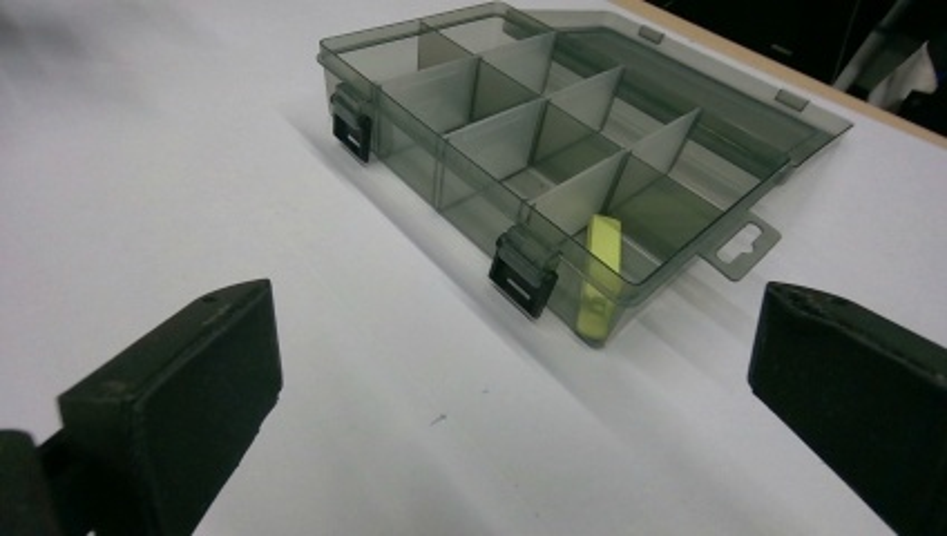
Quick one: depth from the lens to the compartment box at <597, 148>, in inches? 8.6 in
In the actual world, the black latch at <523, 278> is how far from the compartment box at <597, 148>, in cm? 7.7 cm
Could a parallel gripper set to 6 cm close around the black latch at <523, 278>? yep
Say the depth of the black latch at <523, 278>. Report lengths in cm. 18.3 cm
